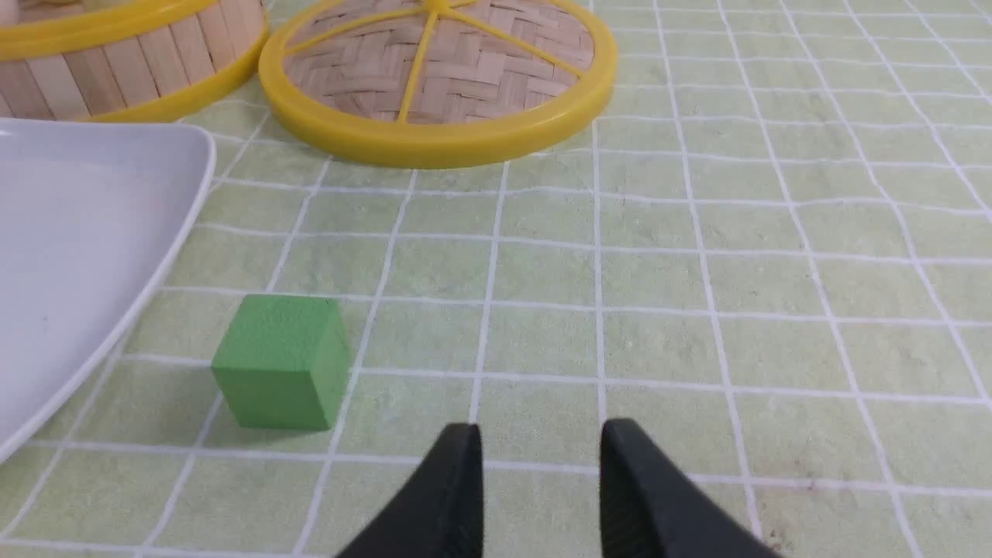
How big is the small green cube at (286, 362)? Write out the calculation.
True size ≈ 5.1 cm
Endpoints: (213, 359), (350, 365)
Apparent size = √((350 − 213)² + (365 − 359)²) = 137 px
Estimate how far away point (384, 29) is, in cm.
42.9
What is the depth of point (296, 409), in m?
0.25
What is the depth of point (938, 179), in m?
0.37
